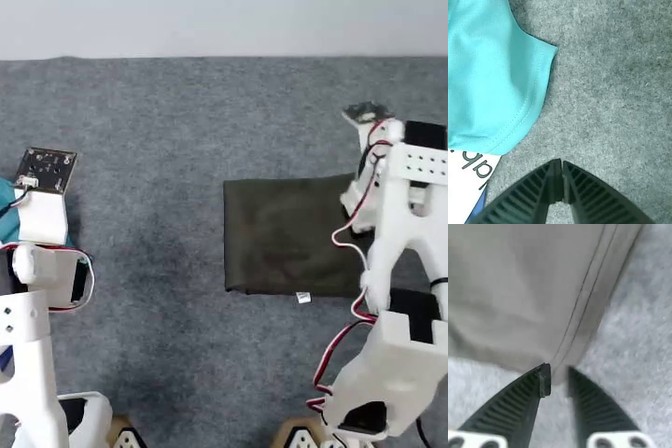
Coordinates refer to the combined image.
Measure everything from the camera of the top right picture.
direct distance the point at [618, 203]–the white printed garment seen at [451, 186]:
6.4 in.
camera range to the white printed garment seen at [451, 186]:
8.5 in.
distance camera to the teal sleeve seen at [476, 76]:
7.7 in.
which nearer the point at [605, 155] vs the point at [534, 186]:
The point at [534, 186].
